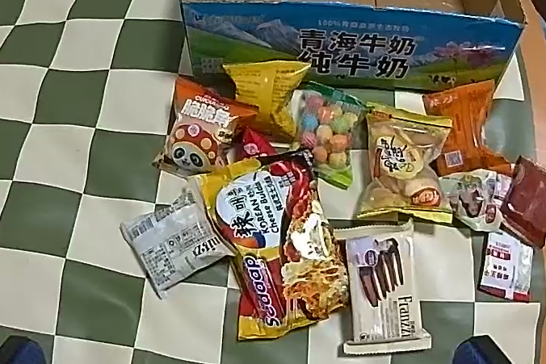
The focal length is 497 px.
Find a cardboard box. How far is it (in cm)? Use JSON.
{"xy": [347, 34], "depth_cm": 44.6}
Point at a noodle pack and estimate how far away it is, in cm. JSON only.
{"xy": [280, 249], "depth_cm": 43.8}
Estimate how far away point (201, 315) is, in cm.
44.5
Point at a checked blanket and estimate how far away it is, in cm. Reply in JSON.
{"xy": [18, 148], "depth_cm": 51.2}
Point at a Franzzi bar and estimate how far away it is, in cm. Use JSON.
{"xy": [384, 292], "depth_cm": 42.6}
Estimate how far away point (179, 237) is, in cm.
45.2
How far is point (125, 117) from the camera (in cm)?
52.8
